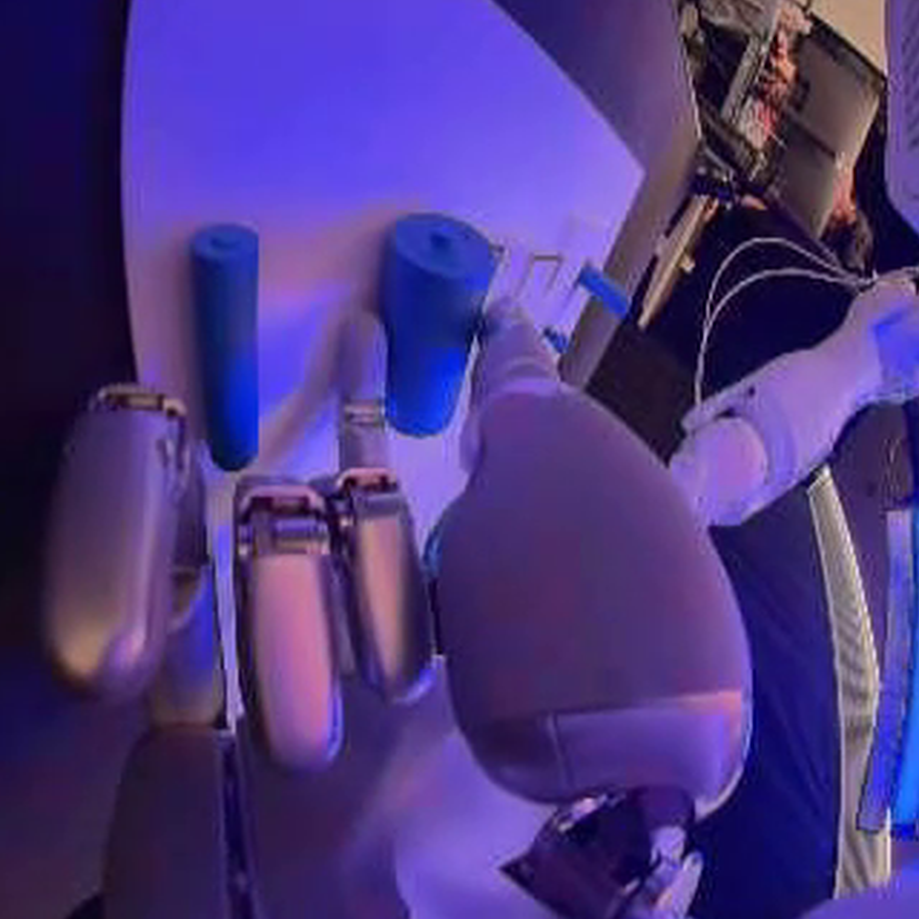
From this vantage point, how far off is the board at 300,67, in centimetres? about 6.8 cm
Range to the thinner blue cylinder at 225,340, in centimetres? about 7.3 cm
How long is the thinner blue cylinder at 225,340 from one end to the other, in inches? about 2.0 in
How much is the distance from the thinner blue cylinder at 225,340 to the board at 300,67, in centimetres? about 5.1 cm
